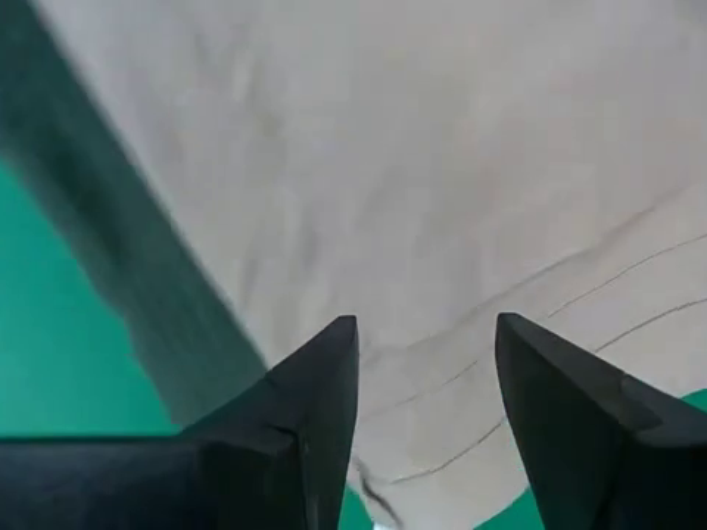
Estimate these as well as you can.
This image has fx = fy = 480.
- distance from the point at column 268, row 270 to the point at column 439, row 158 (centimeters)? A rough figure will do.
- From the point at column 268, row 270 to the point at column 439, row 158 it is 9 cm.
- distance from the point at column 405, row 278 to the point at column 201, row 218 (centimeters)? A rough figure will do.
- From the point at column 405, row 278 to the point at column 201, row 218 it is 9 cm.
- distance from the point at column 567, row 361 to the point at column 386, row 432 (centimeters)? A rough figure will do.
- From the point at column 567, row 361 to the point at column 386, row 432 it is 17 cm.
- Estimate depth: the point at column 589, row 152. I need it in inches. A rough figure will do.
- From where the picture was taken, the point at column 589, row 152 is about 9 in away.
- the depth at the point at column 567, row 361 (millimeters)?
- From the lens, the point at column 567, row 361 is about 82 mm away.
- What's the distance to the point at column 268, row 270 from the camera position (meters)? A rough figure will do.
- The point at column 268, row 270 lies at roughly 0.21 m from the camera.
